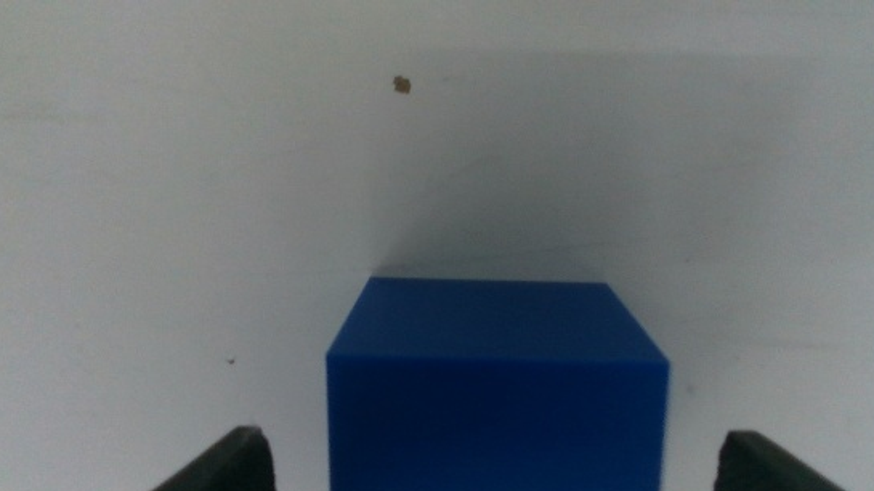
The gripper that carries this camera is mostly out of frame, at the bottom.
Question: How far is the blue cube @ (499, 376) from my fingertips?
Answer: 0.7 in

